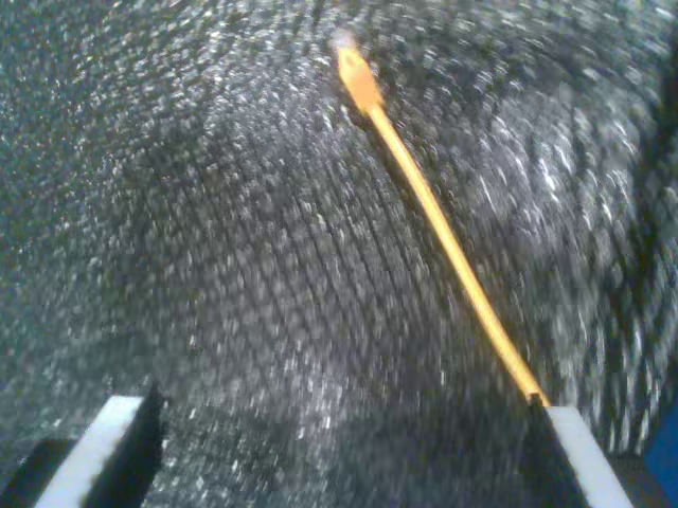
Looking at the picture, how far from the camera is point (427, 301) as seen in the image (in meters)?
0.294

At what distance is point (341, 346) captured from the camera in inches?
11.68

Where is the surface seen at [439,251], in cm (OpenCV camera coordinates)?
(4.2, 0.0, 29.2)

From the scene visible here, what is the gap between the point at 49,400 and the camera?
0.298 meters

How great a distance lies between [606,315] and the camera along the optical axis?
0.958 ft

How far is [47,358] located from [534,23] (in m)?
0.264

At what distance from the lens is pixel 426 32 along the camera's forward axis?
0.283m

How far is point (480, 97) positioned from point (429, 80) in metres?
0.024

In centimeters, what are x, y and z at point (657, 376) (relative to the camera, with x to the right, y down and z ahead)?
(14.0, 5.6, 29.3)

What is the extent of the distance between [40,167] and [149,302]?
0.254 feet

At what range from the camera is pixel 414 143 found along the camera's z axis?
288 mm

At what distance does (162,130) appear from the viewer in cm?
29.1

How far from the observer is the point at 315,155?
0.290 metres

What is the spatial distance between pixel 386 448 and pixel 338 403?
3.0 cm
